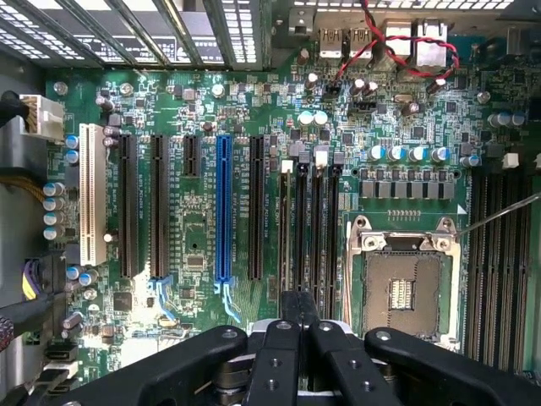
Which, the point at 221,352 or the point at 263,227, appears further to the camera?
the point at 263,227

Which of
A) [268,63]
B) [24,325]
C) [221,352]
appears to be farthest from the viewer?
[268,63]

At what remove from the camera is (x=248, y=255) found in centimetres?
21.4

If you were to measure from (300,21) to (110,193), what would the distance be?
152 millimetres

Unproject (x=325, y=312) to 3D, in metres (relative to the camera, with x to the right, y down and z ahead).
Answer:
(0.036, 0.068, 0.214)

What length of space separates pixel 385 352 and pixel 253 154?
137 mm

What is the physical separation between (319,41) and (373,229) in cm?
12.1

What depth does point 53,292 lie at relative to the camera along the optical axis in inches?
7.79

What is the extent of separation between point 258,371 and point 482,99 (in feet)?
0.72

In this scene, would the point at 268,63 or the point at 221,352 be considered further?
the point at 268,63

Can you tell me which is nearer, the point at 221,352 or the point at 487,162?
the point at 221,352

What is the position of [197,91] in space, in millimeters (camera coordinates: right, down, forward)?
(-45, -72, 208)

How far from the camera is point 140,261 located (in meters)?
0.21

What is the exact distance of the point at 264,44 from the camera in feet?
0.57

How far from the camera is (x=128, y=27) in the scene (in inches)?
6.15

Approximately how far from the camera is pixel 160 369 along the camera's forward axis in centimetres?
8.3

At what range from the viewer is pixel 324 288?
214 millimetres

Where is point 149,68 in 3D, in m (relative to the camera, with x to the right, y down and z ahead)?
(-0.076, -0.087, 0.208)

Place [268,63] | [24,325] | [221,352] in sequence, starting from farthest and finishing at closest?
[268,63] → [24,325] → [221,352]

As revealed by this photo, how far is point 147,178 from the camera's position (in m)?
0.21

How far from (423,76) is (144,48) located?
0.552ft

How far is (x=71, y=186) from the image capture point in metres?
0.21

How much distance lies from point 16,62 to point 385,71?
0.22 metres
